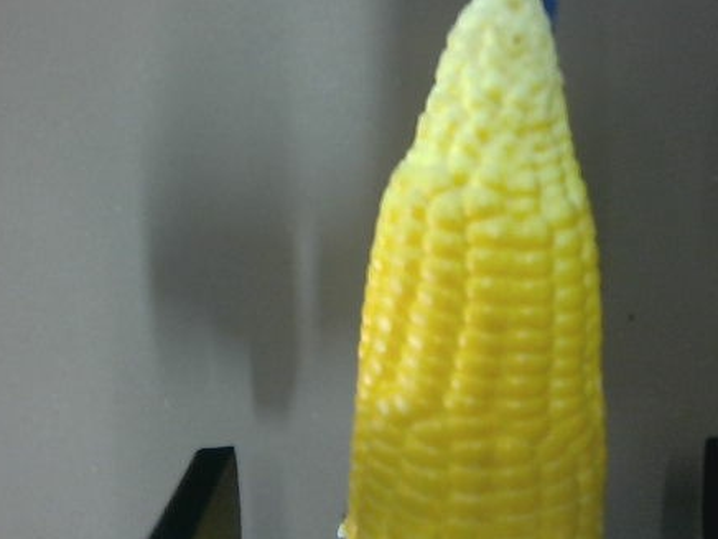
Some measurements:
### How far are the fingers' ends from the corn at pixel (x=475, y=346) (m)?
0.055 m

